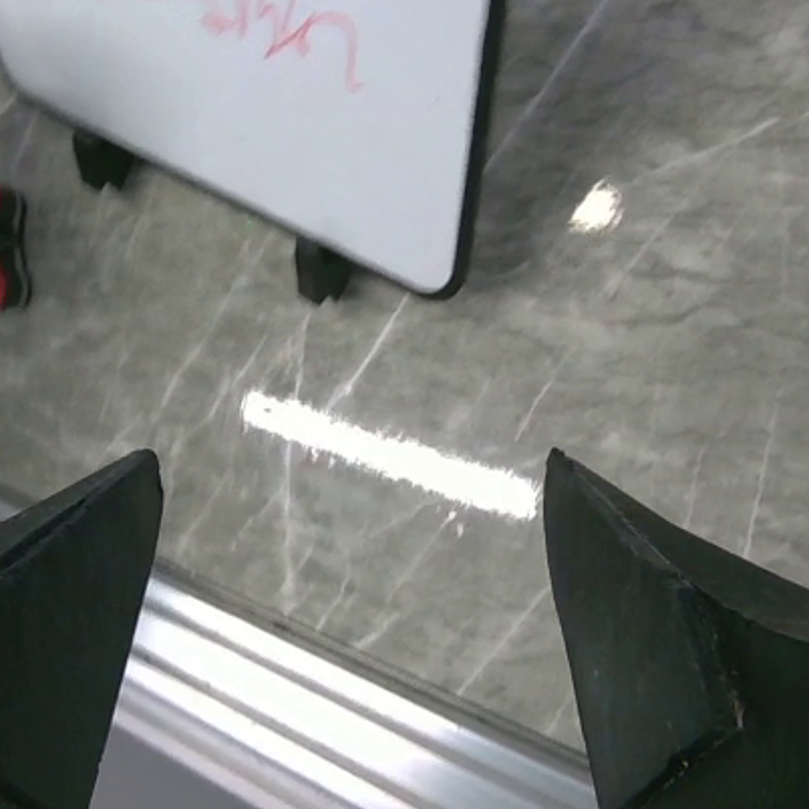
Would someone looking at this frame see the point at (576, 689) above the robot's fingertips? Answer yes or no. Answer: No.
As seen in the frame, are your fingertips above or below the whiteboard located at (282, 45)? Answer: Below.
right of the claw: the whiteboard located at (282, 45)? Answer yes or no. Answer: No.
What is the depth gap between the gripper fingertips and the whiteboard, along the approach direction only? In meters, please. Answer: 0.199 metres.
